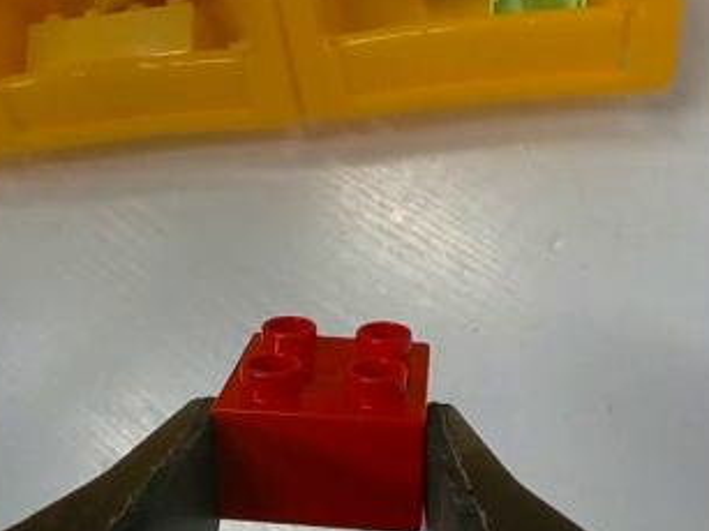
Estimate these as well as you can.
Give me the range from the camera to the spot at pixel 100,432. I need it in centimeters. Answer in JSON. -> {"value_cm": 33.0}
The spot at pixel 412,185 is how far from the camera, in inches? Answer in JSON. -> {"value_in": 12.8}
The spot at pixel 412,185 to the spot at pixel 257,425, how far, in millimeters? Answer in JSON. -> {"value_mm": 199}
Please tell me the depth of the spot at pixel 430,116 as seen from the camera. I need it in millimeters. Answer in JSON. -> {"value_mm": 328}
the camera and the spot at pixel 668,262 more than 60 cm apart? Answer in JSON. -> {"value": false}
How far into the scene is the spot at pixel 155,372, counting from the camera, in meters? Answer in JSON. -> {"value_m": 0.330}
